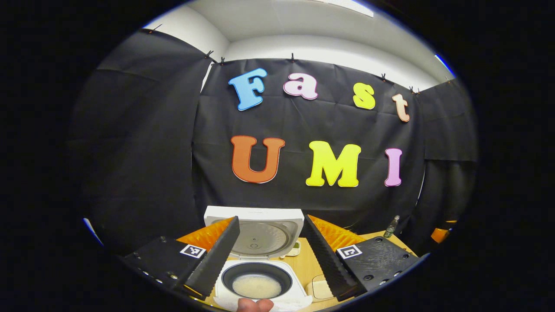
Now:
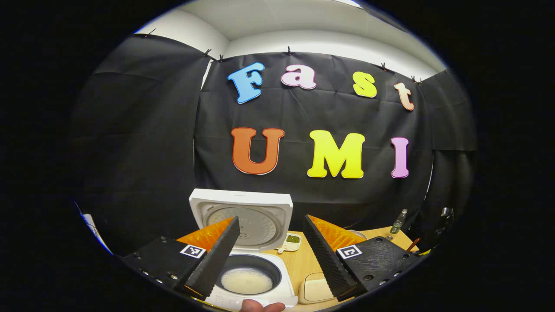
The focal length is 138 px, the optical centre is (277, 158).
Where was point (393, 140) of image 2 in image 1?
[387, 151]
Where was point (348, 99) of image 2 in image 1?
[347, 110]
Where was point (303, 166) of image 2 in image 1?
[302, 175]
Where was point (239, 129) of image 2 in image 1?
[239, 137]
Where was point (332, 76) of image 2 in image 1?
[334, 86]
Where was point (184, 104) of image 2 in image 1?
[183, 108]
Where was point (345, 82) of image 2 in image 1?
[345, 93]
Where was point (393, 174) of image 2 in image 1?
[386, 183]
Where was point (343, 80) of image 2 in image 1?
[344, 91]
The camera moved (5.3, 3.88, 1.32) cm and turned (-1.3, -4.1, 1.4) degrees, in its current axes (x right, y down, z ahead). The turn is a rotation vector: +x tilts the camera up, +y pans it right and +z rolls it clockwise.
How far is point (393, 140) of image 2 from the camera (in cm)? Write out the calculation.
In image 1: (387, 151)
Lens distortion: too large to triangulate
Depth by eye ≈ 58.7 cm
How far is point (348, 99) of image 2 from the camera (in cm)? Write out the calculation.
In image 1: (347, 110)
Lens distortion: too large to triangulate
Depth by eye ≈ 66.7 cm
